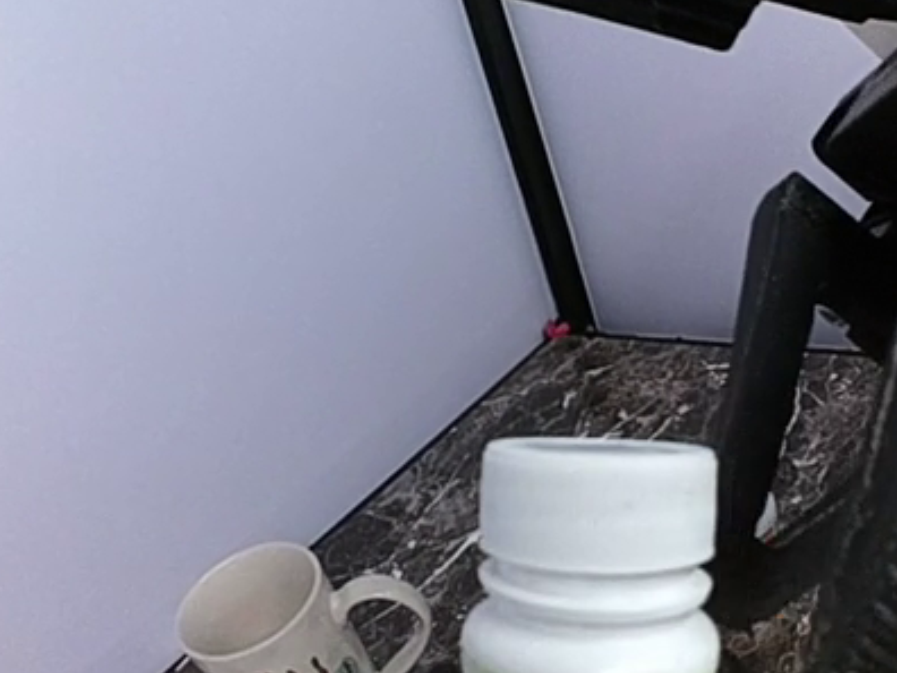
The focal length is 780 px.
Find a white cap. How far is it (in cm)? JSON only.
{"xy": [567, 506], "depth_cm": 7.1}
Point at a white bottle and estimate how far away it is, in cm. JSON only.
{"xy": [592, 646], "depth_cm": 6.9}
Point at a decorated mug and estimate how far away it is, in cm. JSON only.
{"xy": [245, 612], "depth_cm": 40.4}
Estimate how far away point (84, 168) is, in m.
0.498
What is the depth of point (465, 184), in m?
0.814
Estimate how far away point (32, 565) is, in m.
0.454
